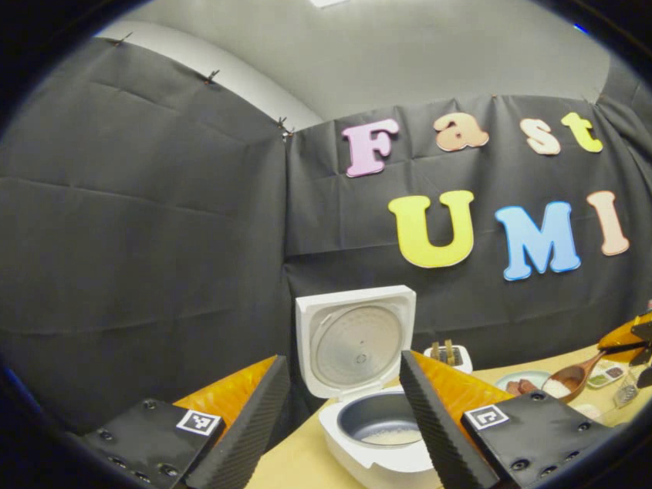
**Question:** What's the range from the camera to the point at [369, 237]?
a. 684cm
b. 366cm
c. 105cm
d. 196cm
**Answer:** c

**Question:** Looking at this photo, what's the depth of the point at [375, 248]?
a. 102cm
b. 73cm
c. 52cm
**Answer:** a

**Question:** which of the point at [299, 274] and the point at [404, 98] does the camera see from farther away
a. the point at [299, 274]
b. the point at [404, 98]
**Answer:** b

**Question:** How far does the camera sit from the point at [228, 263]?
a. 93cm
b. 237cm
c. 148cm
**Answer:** a

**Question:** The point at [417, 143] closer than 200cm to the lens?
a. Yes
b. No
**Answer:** a

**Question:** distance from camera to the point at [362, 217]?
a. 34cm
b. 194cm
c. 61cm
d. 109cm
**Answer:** d

